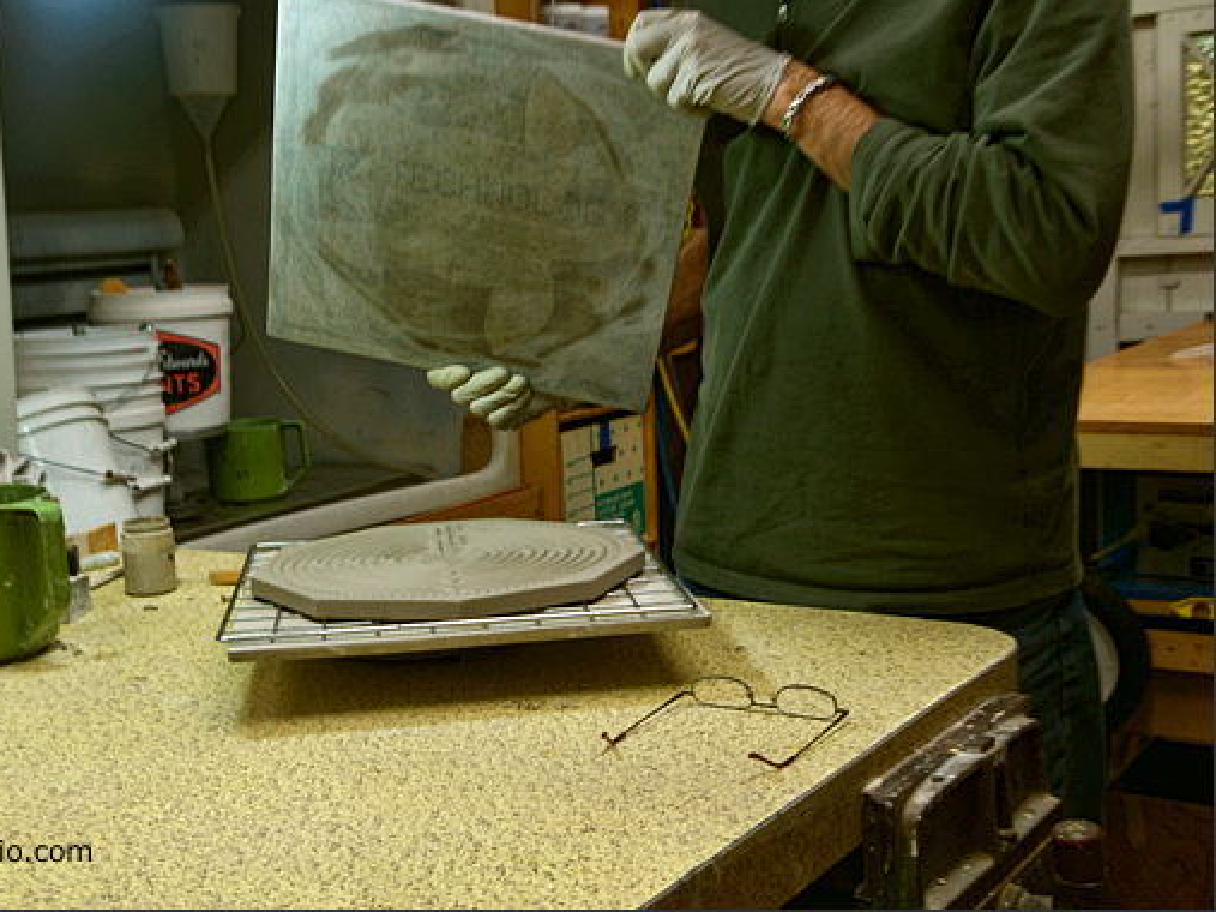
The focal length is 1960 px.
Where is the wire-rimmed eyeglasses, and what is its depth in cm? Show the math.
Position in the image: (751, 704)
Edge pixels: (603, 733), (845, 709)
Size in pixels = sqrt((845 - 603)^2 + (733 - 709)^2) = 243 px
Real size: about 17.3 cm
Depth = focal length * real size / size in pixels = 1960 * 17.3 / 243 = 139.5 cm
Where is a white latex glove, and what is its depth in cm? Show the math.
Position in the image: (703, 63)
Edge pixels: (627, 37), (775, 90)
Size in pixels = sqrt((775 - 627)^2 + (90 - 37)^2) = 157 px
Real size: about 13.9 cm
Depth = focal length * real size / size in pixels = 1960 * 13.9 / 157 = 173.5 cm
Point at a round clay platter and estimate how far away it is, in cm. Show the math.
Position in the image: (447, 572)
Edge pixels: (255, 582), (643, 558)
Size in pixels = sqrt((643 - 255)^2 + (582 - 558)^2) = 389 px
Real size: about 30.2 cm
Depth = focal length * real size / size in pixels = 1960 * 30.2 / 389 = 152.2 cm
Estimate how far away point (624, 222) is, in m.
1.769
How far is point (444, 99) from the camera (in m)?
1.696
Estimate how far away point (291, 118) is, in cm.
168.9
